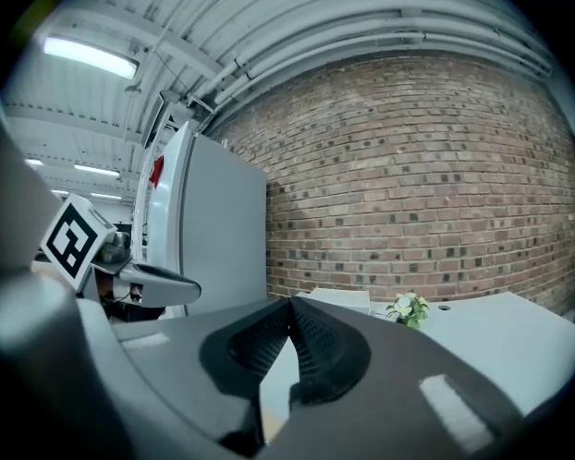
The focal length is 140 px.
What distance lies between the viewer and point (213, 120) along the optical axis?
4.586 ft

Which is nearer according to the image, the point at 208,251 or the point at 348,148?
the point at 208,251

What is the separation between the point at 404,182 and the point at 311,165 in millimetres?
507

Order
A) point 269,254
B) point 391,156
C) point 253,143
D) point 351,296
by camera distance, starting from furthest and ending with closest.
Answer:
point 253,143, point 269,254, point 391,156, point 351,296

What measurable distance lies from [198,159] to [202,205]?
0.617 ft

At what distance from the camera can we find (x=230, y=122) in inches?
50.80

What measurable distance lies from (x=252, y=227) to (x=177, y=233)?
38.9 centimetres

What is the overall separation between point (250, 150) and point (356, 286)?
48.87 inches

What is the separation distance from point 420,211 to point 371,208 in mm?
233

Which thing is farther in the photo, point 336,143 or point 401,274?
point 336,143

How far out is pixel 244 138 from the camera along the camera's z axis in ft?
3.68

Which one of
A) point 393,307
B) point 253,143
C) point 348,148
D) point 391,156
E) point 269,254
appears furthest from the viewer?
point 253,143

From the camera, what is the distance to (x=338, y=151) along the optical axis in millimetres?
687

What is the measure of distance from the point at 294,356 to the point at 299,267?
505 millimetres

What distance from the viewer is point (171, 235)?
15.15 inches

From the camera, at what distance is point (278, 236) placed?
34.19 inches

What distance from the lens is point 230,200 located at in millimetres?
619

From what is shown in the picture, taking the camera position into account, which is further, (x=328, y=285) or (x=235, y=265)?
(x=328, y=285)

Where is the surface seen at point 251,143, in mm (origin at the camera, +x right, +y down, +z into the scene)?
(-306, -735, 1059)

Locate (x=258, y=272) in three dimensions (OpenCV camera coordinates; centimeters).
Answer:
(-16.6, 23.9, 76.7)

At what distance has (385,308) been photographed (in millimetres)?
478

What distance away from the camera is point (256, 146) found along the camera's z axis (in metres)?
1.02

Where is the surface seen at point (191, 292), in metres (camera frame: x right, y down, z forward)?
(-0.121, 0.078, 0.148)
